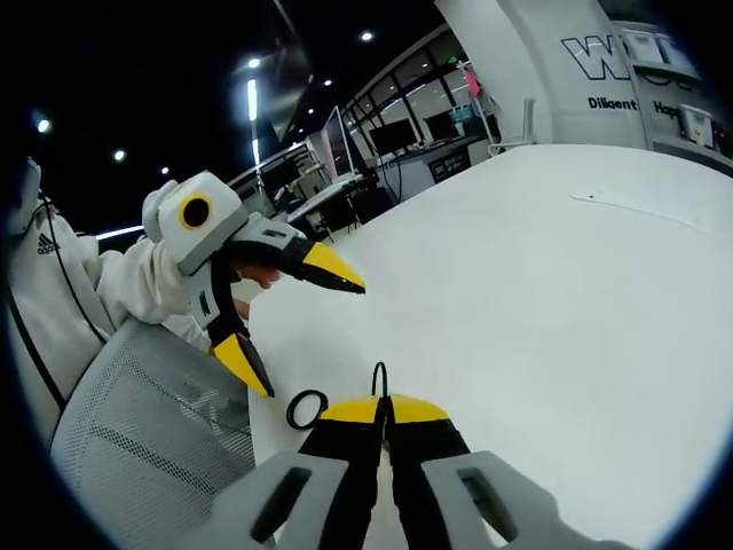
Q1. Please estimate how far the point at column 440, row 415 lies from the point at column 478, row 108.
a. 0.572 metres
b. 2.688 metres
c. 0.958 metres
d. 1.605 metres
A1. b

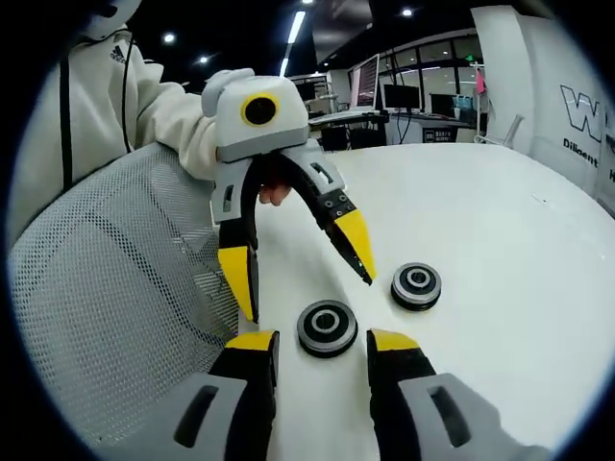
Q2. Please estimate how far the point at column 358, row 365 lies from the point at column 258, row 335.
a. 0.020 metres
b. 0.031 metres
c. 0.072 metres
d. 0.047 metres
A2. c

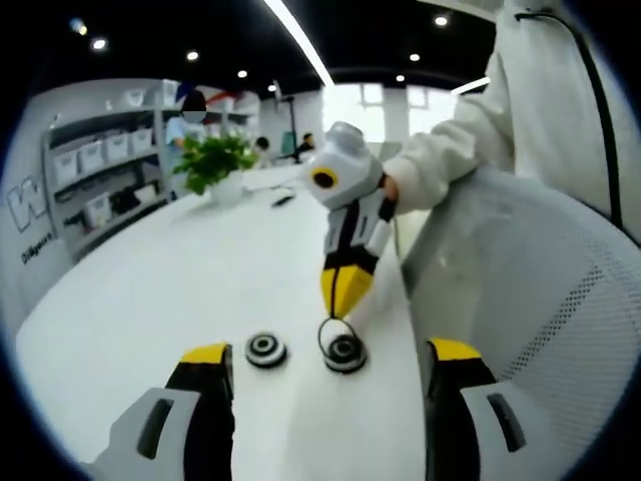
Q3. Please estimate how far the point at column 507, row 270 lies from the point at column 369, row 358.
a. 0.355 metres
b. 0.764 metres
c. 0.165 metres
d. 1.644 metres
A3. c

